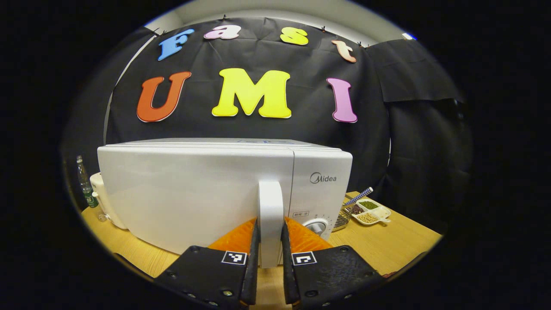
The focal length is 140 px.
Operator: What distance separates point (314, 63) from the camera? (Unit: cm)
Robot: Around 57.0cm.
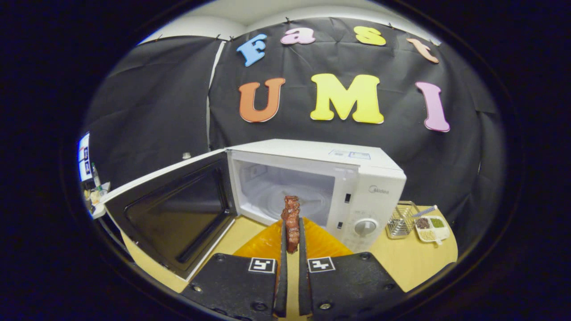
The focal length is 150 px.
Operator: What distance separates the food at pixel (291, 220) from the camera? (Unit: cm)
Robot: Around 13.0cm.
